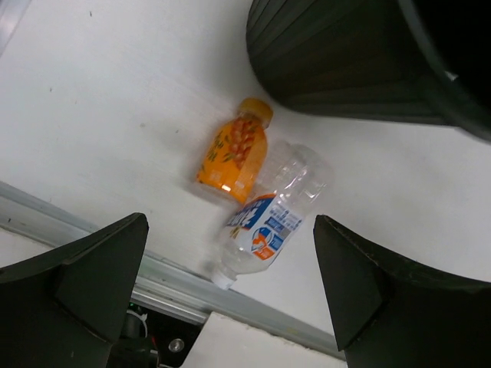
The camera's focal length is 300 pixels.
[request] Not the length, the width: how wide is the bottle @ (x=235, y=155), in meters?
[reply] 0.058 m
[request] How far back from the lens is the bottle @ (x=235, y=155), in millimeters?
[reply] 316 mm
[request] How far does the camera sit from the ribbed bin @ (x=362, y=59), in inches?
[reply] 6.6 in
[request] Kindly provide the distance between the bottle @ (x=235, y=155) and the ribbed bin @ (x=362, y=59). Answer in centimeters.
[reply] 16.9 cm
